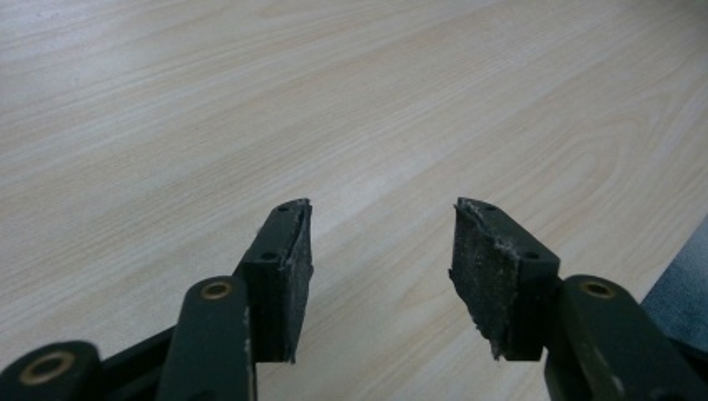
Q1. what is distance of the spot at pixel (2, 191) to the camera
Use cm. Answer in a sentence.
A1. Along the camera's viewing axis, the spot at pixel (2, 191) is 13.6 centimeters out.

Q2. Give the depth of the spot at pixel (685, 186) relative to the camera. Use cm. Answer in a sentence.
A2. Along the camera's viewing axis, the spot at pixel (685, 186) is 21.6 centimeters out.

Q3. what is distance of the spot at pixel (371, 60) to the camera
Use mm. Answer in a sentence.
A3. The distance between the lens and the spot at pixel (371, 60) is 213 millimeters.

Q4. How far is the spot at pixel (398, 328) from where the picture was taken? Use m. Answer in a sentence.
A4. From the viewpoint of this photo, the spot at pixel (398, 328) is 0.142 meters away.

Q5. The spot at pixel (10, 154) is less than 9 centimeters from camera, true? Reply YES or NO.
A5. NO

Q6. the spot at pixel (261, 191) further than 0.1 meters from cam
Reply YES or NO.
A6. YES

